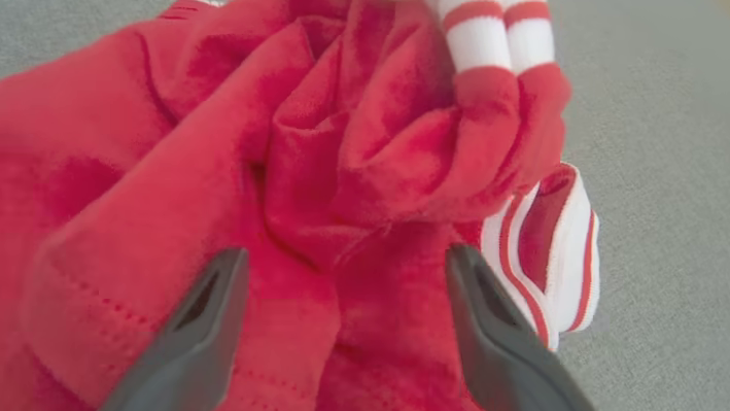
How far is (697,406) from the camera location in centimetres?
26.4

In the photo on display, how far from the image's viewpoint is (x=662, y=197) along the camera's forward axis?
348 mm

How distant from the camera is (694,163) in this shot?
38.8 centimetres

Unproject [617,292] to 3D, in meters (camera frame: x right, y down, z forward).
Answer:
(0.136, 0.047, 0.267)

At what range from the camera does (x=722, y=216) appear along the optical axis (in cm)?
37.0

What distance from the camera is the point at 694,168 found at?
0.387 metres

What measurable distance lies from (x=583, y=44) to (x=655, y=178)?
0.134 m

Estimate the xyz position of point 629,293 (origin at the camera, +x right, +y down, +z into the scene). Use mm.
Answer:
(146, 48, 274)

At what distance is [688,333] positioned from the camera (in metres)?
0.288

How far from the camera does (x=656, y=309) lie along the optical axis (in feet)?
0.923

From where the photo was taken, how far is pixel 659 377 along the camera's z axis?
25.6 centimetres
